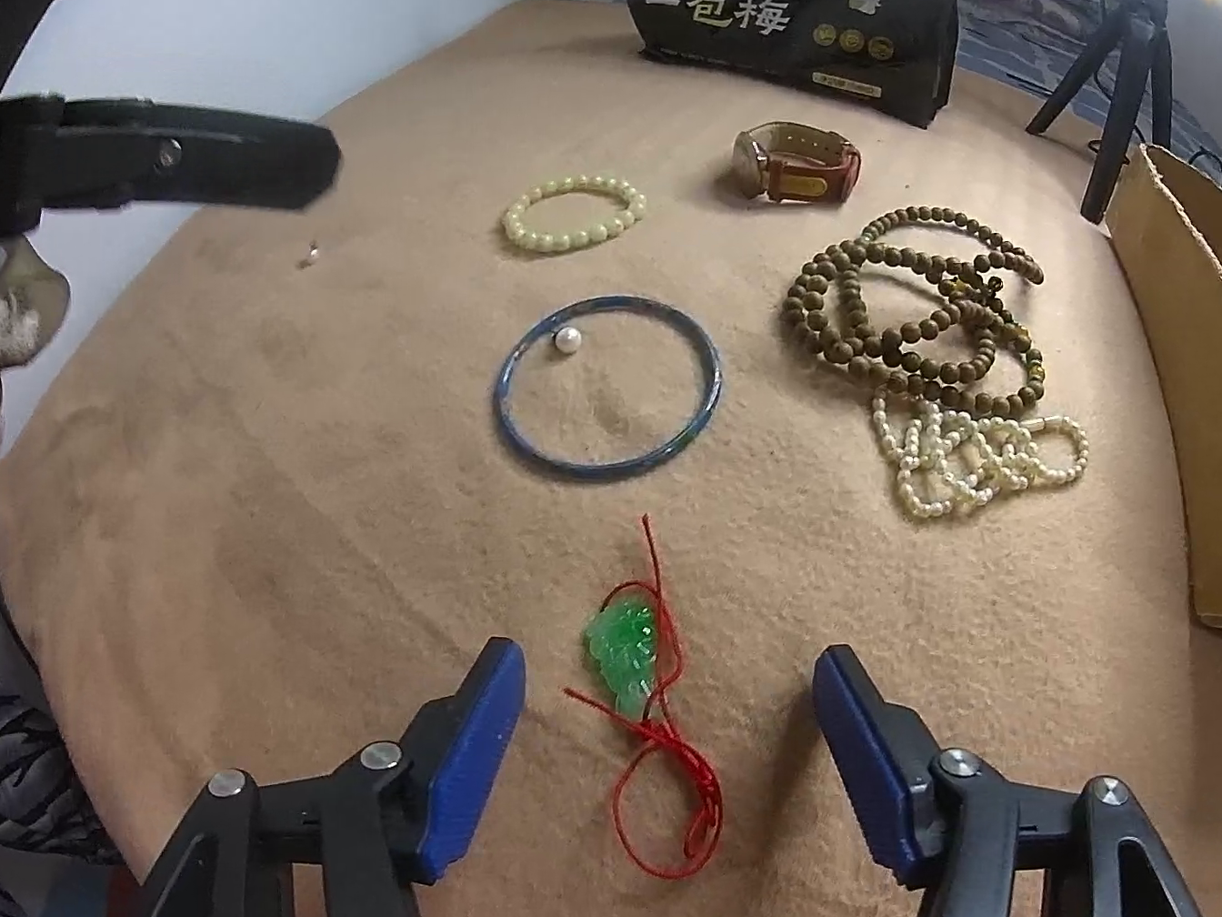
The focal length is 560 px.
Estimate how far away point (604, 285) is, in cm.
19.4
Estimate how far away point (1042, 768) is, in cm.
10.7
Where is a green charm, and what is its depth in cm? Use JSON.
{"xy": [620, 638], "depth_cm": 13.3}
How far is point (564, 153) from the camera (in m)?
0.251
